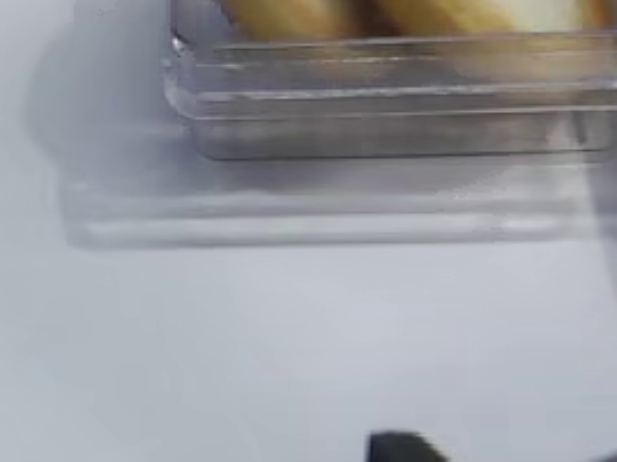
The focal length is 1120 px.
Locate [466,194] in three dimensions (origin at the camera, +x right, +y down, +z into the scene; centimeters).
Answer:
(4.5, -1.0, 33.8)

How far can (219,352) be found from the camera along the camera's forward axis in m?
0.30

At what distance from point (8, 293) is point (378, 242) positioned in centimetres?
10.6

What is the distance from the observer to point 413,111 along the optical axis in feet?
1.01

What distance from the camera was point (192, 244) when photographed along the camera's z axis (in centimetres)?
32.3

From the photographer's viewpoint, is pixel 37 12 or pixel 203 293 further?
pixel 37 12

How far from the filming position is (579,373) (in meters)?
0.30

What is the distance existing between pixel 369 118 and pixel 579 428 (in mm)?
97

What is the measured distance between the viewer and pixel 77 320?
0.30 metres

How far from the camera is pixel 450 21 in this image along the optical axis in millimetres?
301

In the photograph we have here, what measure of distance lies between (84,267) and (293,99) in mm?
75

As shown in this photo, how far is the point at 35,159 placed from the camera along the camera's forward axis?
0.34m

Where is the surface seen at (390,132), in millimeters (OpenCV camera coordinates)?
(22, -28, 327)

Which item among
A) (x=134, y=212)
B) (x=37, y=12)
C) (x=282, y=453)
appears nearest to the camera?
(x=282, y=453)

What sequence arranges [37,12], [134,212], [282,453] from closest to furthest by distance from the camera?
1. [282,453]
2. [134,212]
3. [37,12]

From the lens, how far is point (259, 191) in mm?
335

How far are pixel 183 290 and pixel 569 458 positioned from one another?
10.9 cm

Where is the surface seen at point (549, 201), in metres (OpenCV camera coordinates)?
(0.067, -0.008, 0.337)

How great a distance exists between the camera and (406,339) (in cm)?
30.8

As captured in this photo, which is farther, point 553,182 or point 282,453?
point 553,182

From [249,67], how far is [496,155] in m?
0.09

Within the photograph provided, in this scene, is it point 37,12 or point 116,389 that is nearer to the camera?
point 116,389

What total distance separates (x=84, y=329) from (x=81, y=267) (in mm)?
21
